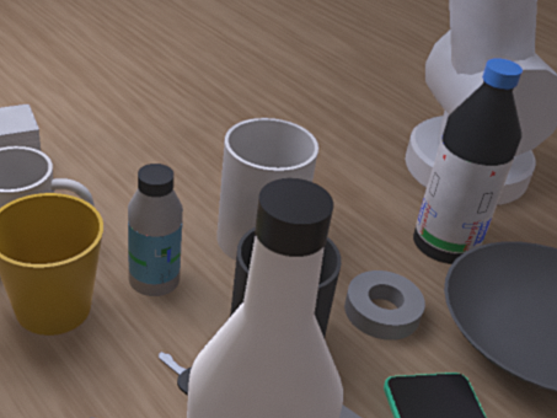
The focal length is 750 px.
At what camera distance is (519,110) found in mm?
770

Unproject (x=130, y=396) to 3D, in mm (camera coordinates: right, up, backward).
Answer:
(-115, -146, -579)

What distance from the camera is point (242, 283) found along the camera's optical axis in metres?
0.581

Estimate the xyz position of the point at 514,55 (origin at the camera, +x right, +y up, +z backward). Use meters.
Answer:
(0.228, 0.148, -0.749)

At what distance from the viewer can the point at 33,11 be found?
109.6cm

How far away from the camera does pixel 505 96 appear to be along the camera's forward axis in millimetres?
659

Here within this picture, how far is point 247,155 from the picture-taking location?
726 mm

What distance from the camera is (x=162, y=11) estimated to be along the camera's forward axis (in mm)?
1141

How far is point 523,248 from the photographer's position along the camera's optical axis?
0.732 metres

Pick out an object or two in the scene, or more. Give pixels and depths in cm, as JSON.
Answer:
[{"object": "bottle", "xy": [471, 166], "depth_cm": 68.0}, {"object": "bowl", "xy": [552, 319], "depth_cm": 70.0}]

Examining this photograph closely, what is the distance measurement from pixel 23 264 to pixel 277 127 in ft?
0.902

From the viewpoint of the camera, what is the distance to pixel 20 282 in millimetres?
566

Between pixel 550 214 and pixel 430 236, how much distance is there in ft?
0.569
